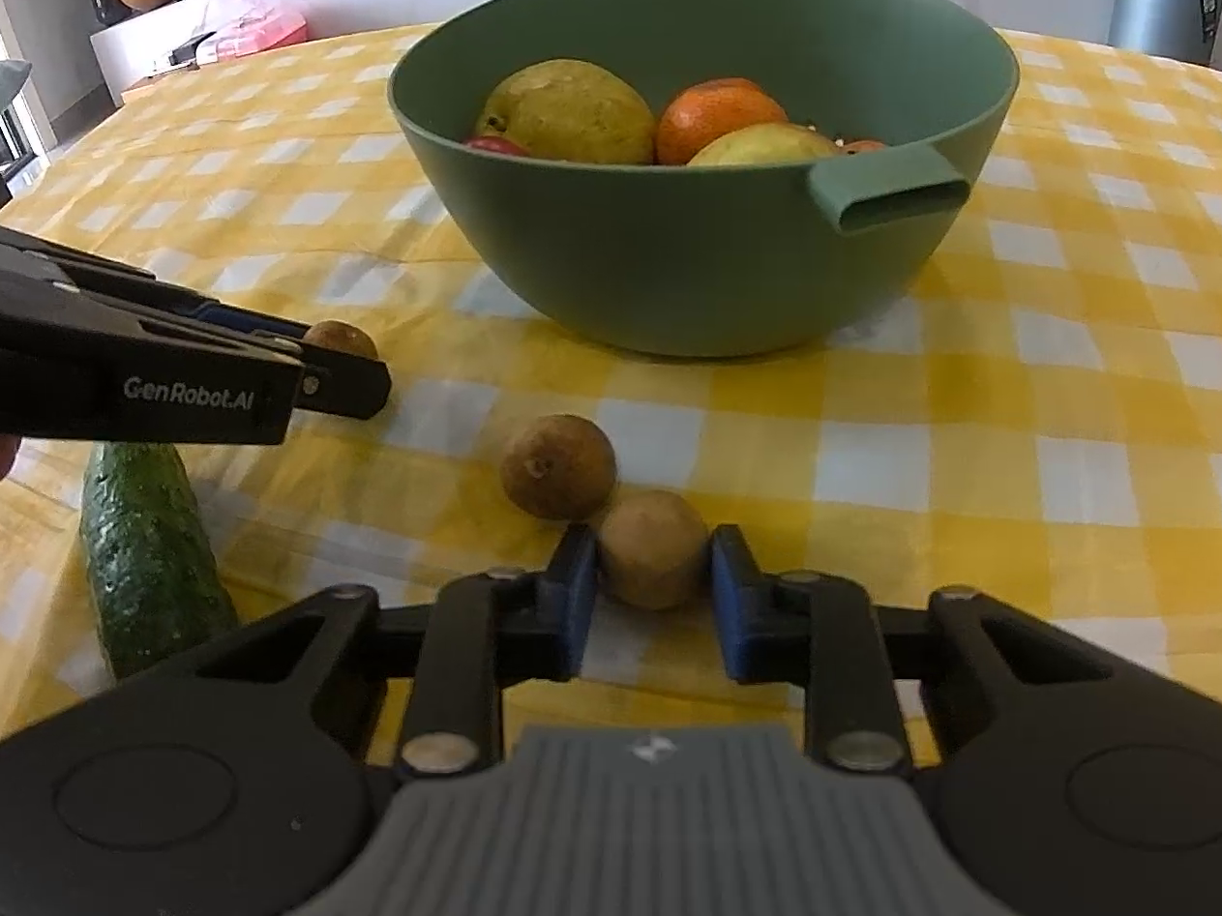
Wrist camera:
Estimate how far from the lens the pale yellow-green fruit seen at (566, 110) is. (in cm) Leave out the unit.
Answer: 22.3
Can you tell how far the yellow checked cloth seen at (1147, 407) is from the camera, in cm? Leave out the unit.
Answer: 18.6
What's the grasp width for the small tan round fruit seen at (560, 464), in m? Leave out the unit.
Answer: 0.027
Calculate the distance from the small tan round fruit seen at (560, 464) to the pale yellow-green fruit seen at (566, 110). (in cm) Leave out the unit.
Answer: 12.0
